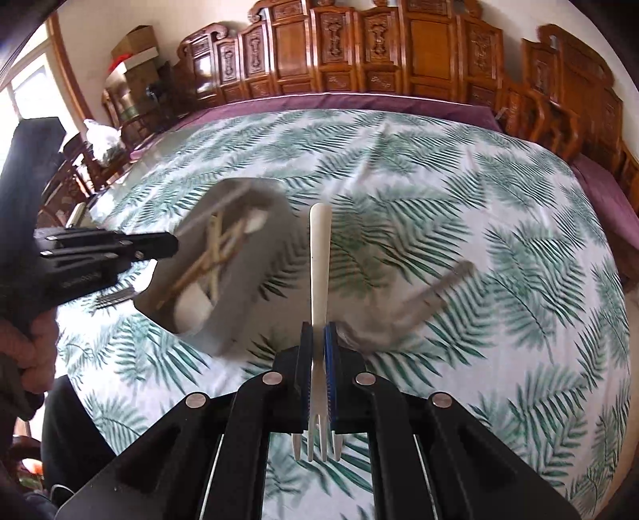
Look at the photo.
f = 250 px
- camera to the white plastic fork at column 319, row 256 distance pls
I need it in mm. Roughly is fine. Write numbers in words.
- one hundred thirty-nine millimetres
- Checking: how far is the tray at column 255, row 271 from my camera right now in mm? Roughly is fine. Write numbers in words.
- two hundred forty-seven millimetres
- What's the depth to the surface at column 360, row 113 in mm? Roughly is fine. Write numbers in words.
- four hundred ninety-nine millimetres
